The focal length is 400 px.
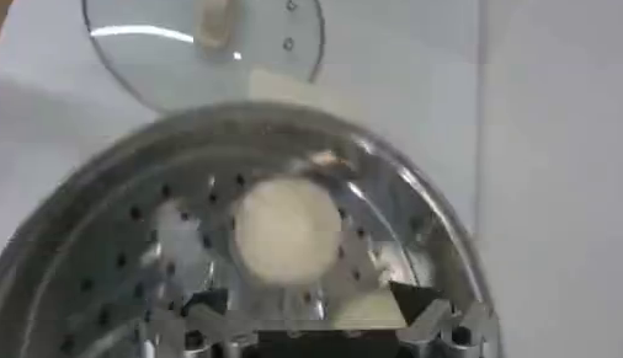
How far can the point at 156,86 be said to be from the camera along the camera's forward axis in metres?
0.447

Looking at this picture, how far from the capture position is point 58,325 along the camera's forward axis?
0.759ft

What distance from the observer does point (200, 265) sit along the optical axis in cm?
27.2

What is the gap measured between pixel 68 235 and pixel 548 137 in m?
0.511

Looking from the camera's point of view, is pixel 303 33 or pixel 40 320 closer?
pixel 40 320

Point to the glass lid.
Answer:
(163,38)

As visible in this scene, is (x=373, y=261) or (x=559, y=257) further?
(x=559, y=257)

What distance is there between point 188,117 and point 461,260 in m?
0.193

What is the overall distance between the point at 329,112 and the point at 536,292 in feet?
1.147

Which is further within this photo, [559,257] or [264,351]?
[559,257]

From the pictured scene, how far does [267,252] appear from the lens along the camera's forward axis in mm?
249

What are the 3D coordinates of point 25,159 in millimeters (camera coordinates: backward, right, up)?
(-382, -283, 20)

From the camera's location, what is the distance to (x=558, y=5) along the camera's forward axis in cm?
52.4

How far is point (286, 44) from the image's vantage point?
0.516 meters

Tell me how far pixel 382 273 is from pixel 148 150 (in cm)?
19.4

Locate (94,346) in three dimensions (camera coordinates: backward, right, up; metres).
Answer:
(-0.237, -0.135, -0.104)

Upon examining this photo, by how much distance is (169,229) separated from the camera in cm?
27.2

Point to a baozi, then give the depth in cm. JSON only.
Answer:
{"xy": [286, 226], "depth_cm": 24.9}

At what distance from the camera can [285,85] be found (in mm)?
274
